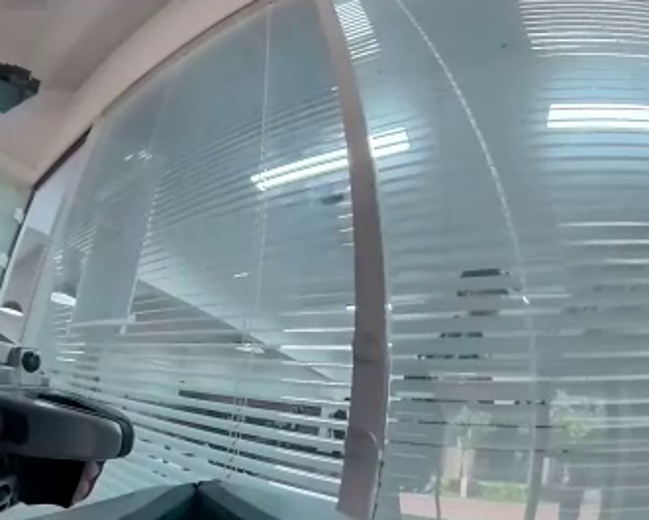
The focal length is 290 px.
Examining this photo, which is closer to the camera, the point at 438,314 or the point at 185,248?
the point at 438,314

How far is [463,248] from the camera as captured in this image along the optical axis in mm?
371

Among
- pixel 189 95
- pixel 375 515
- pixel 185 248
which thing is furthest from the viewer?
pixel 189 95

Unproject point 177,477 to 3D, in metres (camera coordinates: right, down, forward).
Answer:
(-0.199, 0.325, 0.324)

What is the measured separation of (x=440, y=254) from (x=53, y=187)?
2129 millimetres

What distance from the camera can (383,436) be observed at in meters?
0.29

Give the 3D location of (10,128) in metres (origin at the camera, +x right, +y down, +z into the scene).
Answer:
(-2.152, -1.228, 1.420)

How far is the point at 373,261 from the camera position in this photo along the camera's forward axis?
1.244 feet

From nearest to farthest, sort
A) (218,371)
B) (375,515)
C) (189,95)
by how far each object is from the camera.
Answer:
(375,515) < (218,371) < (189,95)

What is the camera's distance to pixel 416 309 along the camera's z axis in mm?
351

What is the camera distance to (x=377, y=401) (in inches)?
11.85

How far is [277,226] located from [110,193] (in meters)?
0.66

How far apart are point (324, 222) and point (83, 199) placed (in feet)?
3.10

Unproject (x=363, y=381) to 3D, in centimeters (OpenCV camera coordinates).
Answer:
(4.8, 12.8, 31.8)

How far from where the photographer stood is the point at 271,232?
0.48 m

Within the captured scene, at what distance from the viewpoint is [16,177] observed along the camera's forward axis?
133.9cm

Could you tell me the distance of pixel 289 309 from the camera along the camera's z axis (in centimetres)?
40.9

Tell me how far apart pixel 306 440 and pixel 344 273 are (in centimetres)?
21.5

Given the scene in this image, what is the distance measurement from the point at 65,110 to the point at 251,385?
2898 millimetres

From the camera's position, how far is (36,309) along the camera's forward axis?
26.14 inches

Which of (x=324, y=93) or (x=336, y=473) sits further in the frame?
(x=324, y=93)

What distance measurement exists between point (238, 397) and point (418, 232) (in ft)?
1.05

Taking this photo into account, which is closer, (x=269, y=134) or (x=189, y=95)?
(x=269, y=134)
